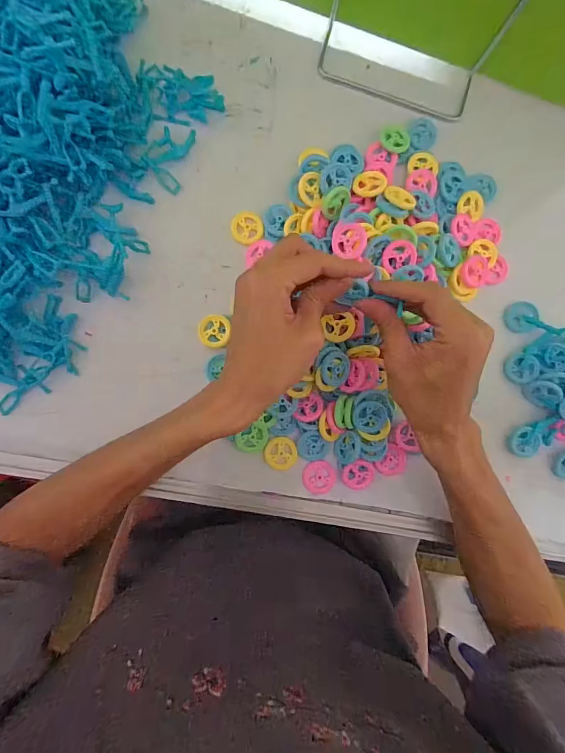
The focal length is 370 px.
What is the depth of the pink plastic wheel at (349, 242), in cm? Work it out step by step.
Edge pixels: (349, 222), (349, 259)
Real size ≈ 3.1 cm
Apparent size = 259 - 222 = 37 px
Distance from the camera = focal length * real size / apparent size = 370 * 3.1 / 37 = 31.0 cm
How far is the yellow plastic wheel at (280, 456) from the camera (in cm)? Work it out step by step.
Edge pixels: (263, 454), (298, 454)
Real size ≈ 3.2 cm
Apparent size = 298 - 263 = 35 px
Distance from the camera = focal length * real size / apparent size = 370 * 3.2 / 35 = 33.8 cm
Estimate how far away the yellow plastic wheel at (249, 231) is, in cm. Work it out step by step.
Edge pixels: (246, 211), (246, 246)
Real size ≈ 3.2 cm
Apparent size = 246 - 211 = 35 px
Distance from the camera = focal length * real size / apparent size = 370 * 3.2 / 35 = 33.8 cm
